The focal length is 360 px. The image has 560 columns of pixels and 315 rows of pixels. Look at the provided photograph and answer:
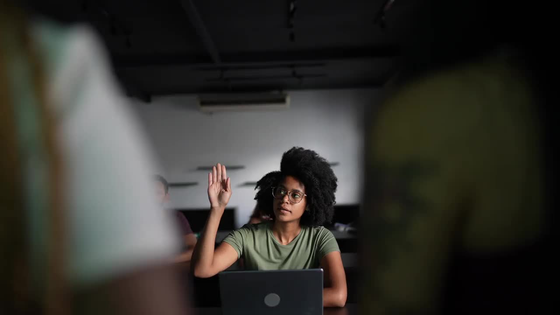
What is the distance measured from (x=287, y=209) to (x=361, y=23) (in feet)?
9.08

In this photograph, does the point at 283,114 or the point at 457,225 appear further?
the point at 283,114

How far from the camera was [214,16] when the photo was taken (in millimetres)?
3811

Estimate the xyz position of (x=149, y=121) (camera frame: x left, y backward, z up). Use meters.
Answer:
(2.33, -6.33, 0.63)

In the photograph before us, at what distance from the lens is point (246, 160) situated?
636 cm

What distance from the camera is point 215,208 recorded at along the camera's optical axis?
71.7 inches

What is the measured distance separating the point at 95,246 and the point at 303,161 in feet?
6.71

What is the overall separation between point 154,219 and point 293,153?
2.08 metres

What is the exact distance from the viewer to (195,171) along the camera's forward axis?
639 centimetres

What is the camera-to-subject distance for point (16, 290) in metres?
0.26

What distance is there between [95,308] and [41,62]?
185 millimetres

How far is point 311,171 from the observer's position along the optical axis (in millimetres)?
2285

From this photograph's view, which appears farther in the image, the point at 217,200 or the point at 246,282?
the point at 217,200

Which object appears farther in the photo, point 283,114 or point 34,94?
point 283,114

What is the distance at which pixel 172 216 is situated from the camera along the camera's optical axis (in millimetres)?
311

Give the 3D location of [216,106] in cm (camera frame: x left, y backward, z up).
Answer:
(101, -568, 82)

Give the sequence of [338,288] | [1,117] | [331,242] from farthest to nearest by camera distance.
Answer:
1. [331,242]
2. [338,288]
3. [1,117]

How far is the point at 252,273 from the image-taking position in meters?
1.32

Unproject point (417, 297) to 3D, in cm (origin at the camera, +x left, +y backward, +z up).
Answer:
(-10, -26, -10)

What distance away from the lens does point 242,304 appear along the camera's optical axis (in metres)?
1.33

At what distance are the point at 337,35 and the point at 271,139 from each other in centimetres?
253

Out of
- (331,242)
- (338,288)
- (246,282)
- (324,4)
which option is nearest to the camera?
(246,282)

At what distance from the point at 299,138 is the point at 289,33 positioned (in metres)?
2.55
